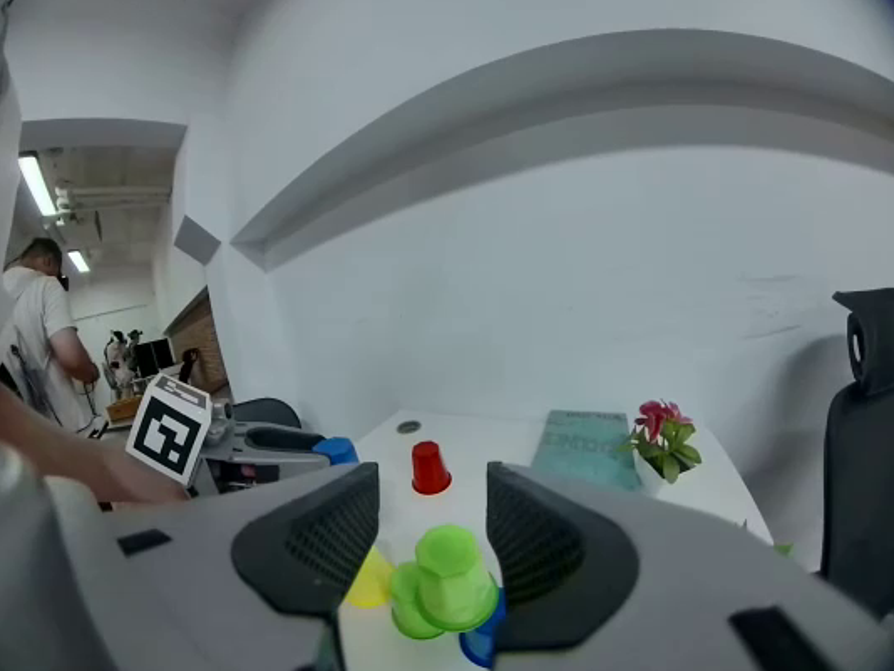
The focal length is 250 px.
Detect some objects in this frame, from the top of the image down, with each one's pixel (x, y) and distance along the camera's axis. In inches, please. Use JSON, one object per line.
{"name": "black office chair", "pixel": [273, 410], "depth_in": 37.8}
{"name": "teal book", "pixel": [585, 445], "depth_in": 15.8}
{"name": "blue plastic cup", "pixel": [339, 450], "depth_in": 10.1}
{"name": "red plastic cup", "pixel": [431, 476], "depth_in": 16.0}

